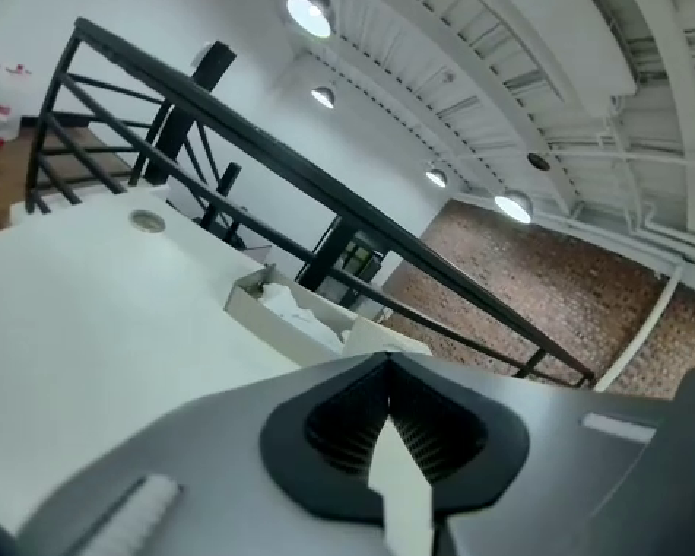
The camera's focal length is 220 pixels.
The difference in camera distance, the spot at pixel (421, 118) minus the spot at pixel (554, 221), is 0.83 meters.
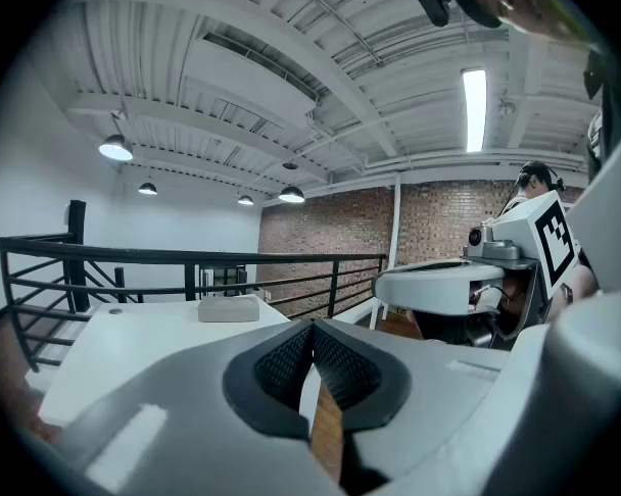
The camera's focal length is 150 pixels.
The difference in camera distance, the spot at pixel (225, 171) minus the spot at pixel (293, 154), is 0.84 meters.
